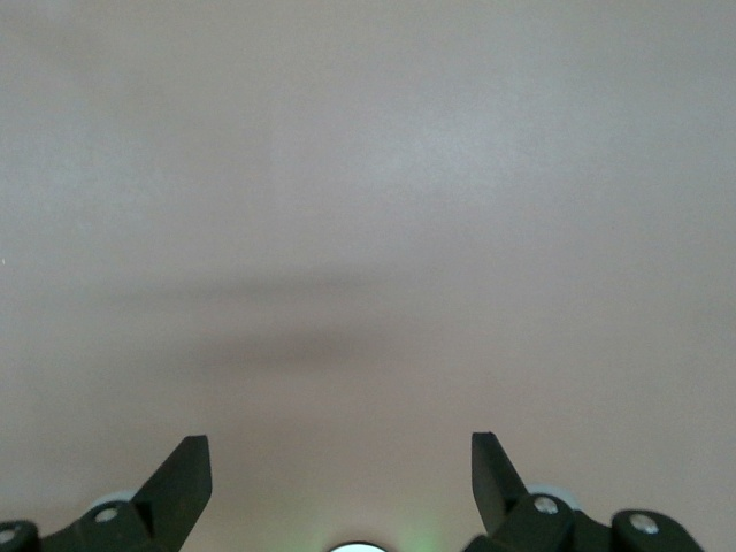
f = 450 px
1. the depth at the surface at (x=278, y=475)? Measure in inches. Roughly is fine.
It's 27 in away.
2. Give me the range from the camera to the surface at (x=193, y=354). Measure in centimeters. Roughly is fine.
It's roughly 66 cm from the lens.
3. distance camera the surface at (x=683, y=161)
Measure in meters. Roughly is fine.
It's 0.60 m away.
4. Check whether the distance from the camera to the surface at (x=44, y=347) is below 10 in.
no
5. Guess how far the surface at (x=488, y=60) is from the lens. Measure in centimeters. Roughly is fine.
59 cm or so.
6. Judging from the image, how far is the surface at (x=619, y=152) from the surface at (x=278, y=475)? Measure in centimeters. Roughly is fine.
Around 68 cm, point to point.
